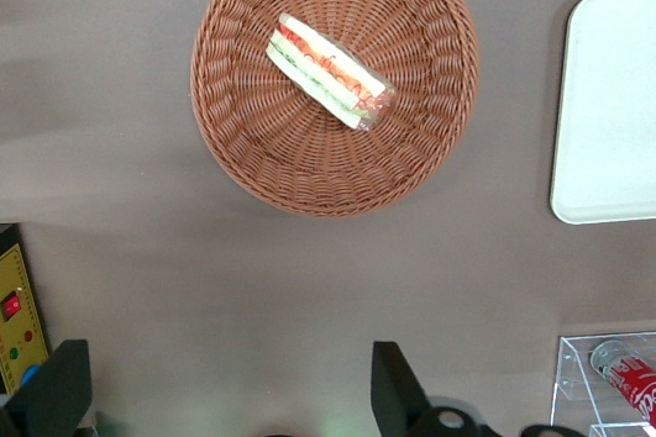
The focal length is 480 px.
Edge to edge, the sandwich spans 2.0 inches.
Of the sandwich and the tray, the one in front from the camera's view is the sandwich.
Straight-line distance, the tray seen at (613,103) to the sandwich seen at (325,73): 13.8 inches.
